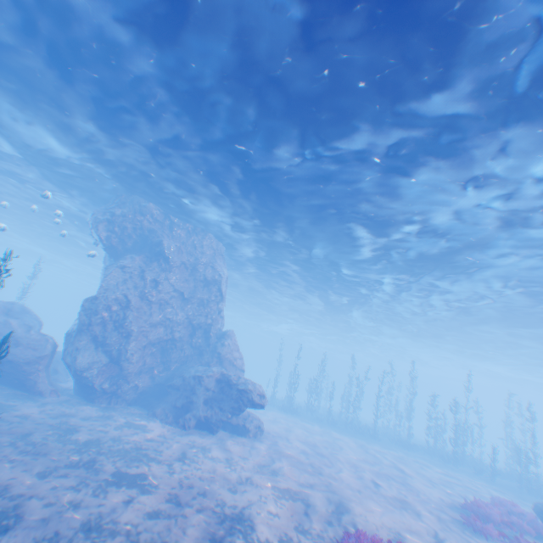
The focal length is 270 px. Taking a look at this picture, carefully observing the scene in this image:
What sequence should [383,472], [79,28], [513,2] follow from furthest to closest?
1. [383,472]
2. [79,28]
3. [513,2]

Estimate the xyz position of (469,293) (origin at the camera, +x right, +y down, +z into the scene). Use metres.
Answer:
(15.05, 1.71, 20.62)

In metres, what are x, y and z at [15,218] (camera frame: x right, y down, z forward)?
(-29.38, -6.09, 31.19)

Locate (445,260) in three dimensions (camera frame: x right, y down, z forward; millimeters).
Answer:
(10834, -715, 16953)

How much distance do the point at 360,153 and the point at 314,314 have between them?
30.7 m

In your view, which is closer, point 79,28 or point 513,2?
point 513,2

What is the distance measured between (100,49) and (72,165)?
401 inches

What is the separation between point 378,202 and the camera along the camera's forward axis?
13.5 metres

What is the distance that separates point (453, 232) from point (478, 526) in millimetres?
12611

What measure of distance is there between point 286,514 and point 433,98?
1345cm

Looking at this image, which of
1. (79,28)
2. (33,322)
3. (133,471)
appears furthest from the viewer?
(33,322)

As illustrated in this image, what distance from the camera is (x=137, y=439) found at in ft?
36.0

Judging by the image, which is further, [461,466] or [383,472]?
[461,466]

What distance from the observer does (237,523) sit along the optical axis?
712 centimetres

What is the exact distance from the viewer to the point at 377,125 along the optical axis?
965cm

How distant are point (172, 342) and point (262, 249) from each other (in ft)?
32.0

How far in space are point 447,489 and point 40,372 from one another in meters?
23.2

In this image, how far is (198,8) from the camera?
770 cm

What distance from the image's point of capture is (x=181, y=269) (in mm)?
19234

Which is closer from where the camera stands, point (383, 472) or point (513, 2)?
point (513, 2)

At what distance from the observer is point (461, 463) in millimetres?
24297

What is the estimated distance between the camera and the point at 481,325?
26.5m

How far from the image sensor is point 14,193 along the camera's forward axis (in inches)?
952
